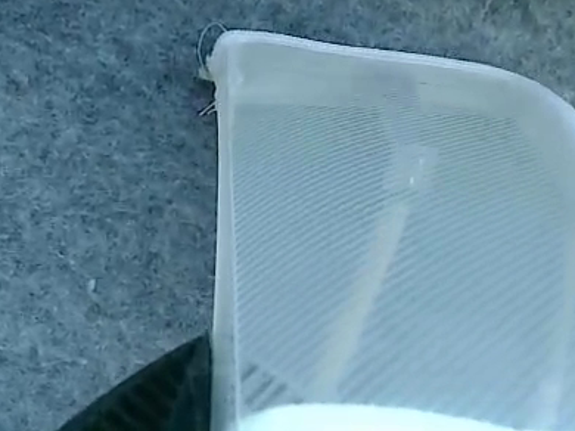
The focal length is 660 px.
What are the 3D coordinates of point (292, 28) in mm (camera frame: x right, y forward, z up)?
(2, 268, 73)

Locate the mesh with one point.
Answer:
(425, 247)

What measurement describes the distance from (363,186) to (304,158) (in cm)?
2.5

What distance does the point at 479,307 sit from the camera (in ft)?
0.814

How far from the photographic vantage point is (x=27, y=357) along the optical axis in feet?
0.861

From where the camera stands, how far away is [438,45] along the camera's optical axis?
27.8 centimetres

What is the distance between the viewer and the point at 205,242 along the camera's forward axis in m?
0.270

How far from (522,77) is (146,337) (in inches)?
7.32

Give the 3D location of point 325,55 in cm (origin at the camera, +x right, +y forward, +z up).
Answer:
(1.4, 26.9, 6.3)

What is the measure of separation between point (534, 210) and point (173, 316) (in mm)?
148

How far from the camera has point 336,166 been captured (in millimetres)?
261

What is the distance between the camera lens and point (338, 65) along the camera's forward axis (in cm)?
26.9

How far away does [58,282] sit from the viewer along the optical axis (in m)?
0.263

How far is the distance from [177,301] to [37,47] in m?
0.113

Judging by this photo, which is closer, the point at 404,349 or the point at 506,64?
the point at 404,349

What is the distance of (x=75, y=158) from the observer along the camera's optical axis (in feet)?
0.856
